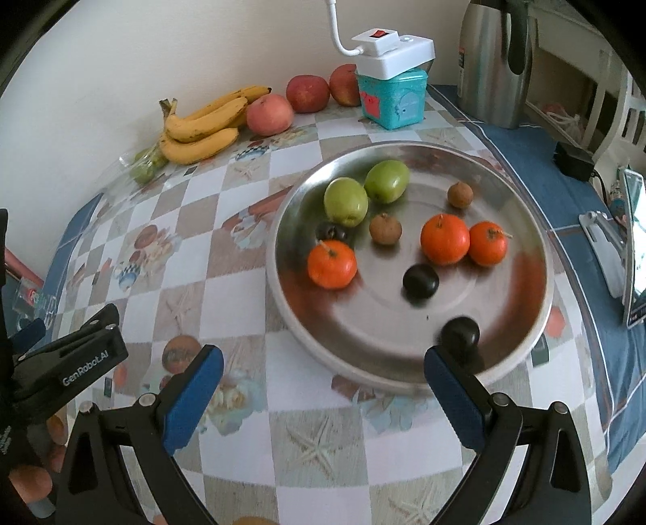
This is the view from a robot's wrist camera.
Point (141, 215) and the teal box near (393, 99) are 16 inches apart.
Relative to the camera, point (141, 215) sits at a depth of 12 inches.
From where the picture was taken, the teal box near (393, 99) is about 9 inches away.
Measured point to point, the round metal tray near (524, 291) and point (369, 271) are 5 inches apart.
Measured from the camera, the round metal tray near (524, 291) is 6 inches away.
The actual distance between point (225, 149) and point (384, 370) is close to 15 inches.
